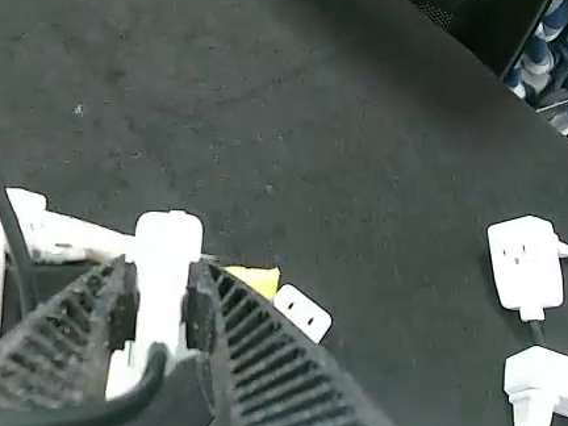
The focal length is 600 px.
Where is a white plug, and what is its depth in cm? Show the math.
Pixel: (526, 246)
Edge pixels: (525, 217), (541, 319)
Span in pixels = sqrt((541 - 525)^2 + (319 - 217)^2) = 103 px
True span: about 5.5 cm
Distance from the camera = focal length * true span / span in pixels = 600 * 5.5 / 103 = 32.0 cm
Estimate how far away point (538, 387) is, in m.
0.285
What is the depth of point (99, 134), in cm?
33.9
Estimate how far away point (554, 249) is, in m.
0.317
